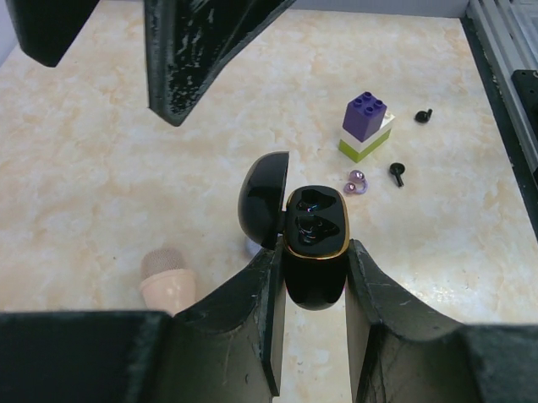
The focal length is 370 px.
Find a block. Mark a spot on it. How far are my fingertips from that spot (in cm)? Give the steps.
Where the fingertips would meet: at (314, 250), depth ≈ 14.9 cm
Block: at (362, 117), depth ≈ 39.6 cm
Ahead = object depth - fingertip depth = 39.6 - 14.9 = 24.7 cm
Right of the fingertips ≈ 5.2 cm
Down from the fingertips ≈ -11.1 cm
Straight-line distance = sqrt(ahead^2 + right^2 + down^2) = sqrt(24.7^2 + 5.2^2 + (-11.1)^2) = 27.6 cm
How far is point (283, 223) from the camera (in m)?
0.130
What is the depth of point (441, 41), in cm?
60.0
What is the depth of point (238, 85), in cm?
52.0
